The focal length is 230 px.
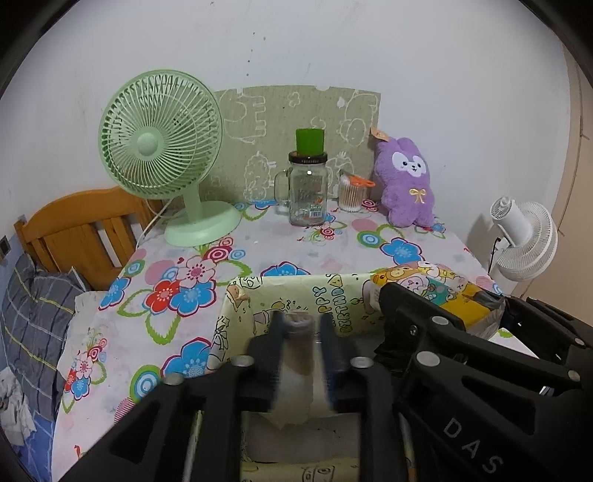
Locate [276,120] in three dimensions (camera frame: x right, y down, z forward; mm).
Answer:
(-49, -311, 443)

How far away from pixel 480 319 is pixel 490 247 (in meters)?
0.972

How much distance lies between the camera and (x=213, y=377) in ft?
0.207

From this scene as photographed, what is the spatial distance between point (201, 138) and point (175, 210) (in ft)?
1.039

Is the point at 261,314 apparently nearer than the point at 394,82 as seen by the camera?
Yes

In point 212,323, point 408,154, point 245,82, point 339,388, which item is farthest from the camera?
point 408,154

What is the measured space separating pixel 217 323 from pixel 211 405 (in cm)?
10.5

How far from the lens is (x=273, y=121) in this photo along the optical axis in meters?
0.442

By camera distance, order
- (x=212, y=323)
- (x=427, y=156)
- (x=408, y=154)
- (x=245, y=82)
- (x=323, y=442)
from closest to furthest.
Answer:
(x=323, y=442)
(x=212, y=323)
(x=245, y=82)
(x=408, y=154)
(x=427, y=156)

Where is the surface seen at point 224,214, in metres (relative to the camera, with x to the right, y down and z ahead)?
(-0.155, -0.095, 0.456)

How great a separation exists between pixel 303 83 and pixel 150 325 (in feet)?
1.762

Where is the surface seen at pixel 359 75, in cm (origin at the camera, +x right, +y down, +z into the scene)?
(13.7, -41.5, 37.9)

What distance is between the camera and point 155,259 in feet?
1.215

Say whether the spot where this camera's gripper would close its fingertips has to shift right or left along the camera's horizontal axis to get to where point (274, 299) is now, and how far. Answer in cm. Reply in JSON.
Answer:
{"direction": "left", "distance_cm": 2.1}

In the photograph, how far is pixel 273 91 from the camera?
398 mm

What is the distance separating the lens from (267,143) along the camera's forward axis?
474 mm

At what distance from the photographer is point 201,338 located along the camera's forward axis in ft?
0.815

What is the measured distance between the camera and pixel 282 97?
0.409 meters

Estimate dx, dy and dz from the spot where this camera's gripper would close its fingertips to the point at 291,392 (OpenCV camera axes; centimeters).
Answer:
(-0.3, 3.4, -2.8)

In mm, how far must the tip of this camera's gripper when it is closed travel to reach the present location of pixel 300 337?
31

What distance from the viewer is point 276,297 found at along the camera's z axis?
195 mm

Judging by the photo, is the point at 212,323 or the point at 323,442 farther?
the point at 212,323

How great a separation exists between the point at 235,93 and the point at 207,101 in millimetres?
208

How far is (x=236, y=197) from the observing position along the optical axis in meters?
0.549

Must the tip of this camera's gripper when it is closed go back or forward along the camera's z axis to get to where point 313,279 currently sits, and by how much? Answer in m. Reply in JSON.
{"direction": "forward", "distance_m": 0.059}

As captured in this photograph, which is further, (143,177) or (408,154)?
(408,154)

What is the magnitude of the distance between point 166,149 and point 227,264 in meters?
0.206
